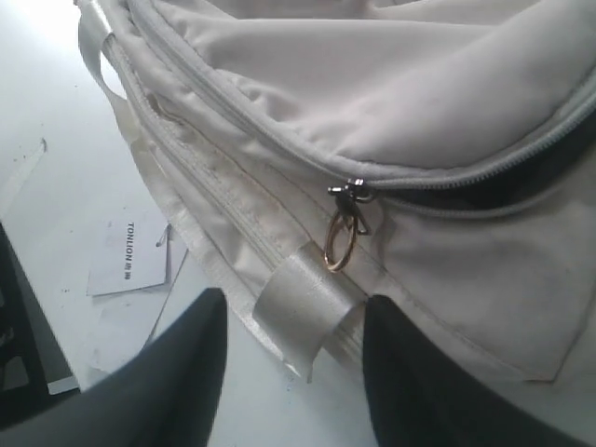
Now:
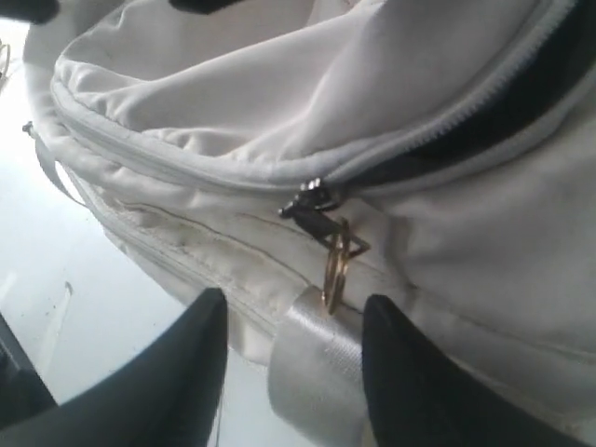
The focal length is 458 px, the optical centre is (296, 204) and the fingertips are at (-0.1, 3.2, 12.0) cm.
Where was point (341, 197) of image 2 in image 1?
[372, 198]
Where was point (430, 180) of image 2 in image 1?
[430, 212]
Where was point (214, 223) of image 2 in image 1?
[243, 162]
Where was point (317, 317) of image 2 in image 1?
[312, 264]
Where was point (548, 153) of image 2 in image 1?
[502, 226]
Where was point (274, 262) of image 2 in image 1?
[287, 212]
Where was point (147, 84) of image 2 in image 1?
[228, 22]
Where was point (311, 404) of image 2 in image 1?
[290, 317]
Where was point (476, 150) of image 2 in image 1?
[465, 207]
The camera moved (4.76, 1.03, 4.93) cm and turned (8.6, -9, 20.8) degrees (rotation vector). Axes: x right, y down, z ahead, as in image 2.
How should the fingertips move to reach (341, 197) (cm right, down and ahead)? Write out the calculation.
Match in image 1: (372, 198)
Lens distortion: small
Without the rotation = (372, 198) rotated by (-8.6, 9, -20.8) degrees = (453, 226)
Disparity in x = 453 - 341 = 112 px
Pixels from centre = 453 - 296 = 157 px
Depth = (focal length * move right - pixels from centre * move ahead) / disparity = (458 * 4.76 - 157 * 4.93) / 112 = (2180.08 - 774.01) / 112 = 1406.07 / 112 = 12.6 cm
Right of the camera = (x - centre x) * depth / focal length = (341 - 296) * 12.6 / 458 = 1.2 cm
Down from the camera = (y - centre y) * depth / focal length = (197 - 204) * 12.6 / 458 = -0.2 cm
From the fingertips = (right, down, depth) - fingertips = (1.2, -0.2, 12.6) - (-0.1, 3.2, 12.0) = (1.3, -3.4, 0.6) cm
Between the fingers? no
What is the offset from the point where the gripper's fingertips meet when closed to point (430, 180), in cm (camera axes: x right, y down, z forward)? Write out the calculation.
Match in image 1: (430, 212)
Lens distortion: small
Without the rotation = (430, 212) rotated by (-8.6, 9, -20.8) degrees = (519, 217)
Disparity in x = 519 - 430 = 89 px
Pixels from centre = 519 - 296 = 223 px
Depth = (focal length * move right - pixels from centre * move ahead) / disparity = (458 * 4.76 - 223 * 4.93) / 89 = (2180.08 - 1099.39) / 89 = 1080.69 / 89 = 12.1 cm
Right of the camera = (x - centre x) * depth / focal length = (430 - 296) * 12.1 / 458 = 3.5 cm
Down from the camera = (y - centre y) * depth / focal length = (180 - 204) * 12.1 / 458 = -0.6 cm
From the fingertips = (right, down, depth) - fingertips = (3.5, -0.6, 12.1) - (-0.1, 3.2, 12.0) = (3.6, -3.8, 0.1) cm
Between the fingers? no
